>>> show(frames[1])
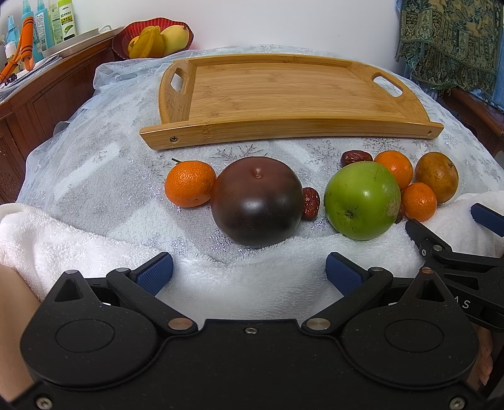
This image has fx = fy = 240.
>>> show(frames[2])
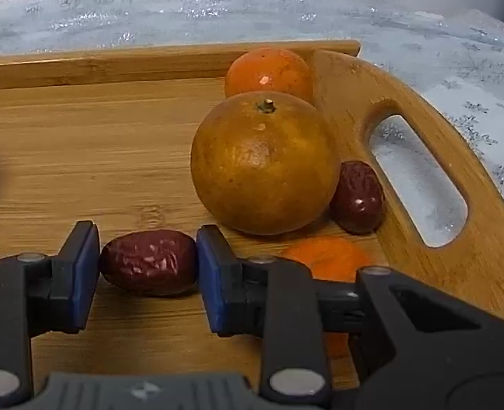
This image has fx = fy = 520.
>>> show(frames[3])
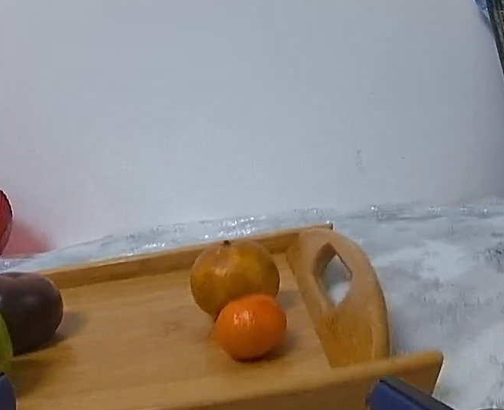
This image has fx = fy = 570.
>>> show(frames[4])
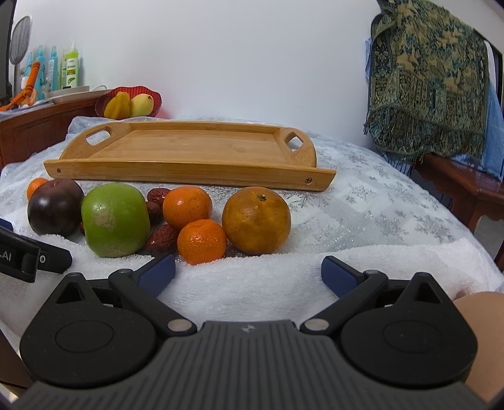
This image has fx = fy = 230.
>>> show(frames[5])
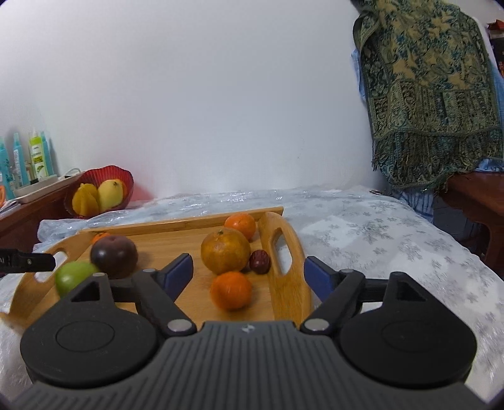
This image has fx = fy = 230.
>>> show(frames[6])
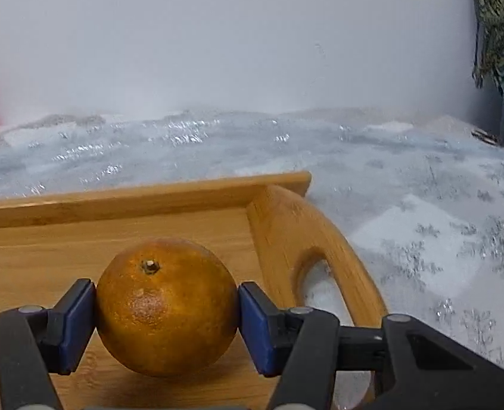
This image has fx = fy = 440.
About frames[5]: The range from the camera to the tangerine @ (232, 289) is 185 mm.
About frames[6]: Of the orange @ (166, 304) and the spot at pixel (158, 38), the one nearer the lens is the orange @ (166, 304).
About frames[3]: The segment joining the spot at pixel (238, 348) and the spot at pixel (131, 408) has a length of 75 mm.
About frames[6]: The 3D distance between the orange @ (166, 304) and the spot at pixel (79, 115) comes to 510 mm.
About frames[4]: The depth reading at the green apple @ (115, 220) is 136 mm.
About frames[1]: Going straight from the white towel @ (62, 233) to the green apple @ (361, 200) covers 234 mm.
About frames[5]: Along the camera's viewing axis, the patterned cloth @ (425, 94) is 456 mm out.
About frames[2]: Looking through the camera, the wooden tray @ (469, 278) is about 157 mm away.
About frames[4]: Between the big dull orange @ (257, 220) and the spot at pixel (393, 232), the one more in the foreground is the big dull orange @ (257, 220).
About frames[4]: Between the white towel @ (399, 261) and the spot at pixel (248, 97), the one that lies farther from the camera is the spot at pixel (248, 97).
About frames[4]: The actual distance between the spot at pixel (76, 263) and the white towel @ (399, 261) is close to 228 mm.
